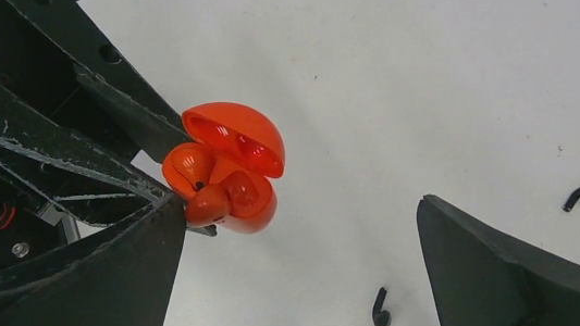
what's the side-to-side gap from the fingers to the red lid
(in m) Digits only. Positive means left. +0.027
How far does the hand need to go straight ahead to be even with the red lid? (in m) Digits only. 0.027
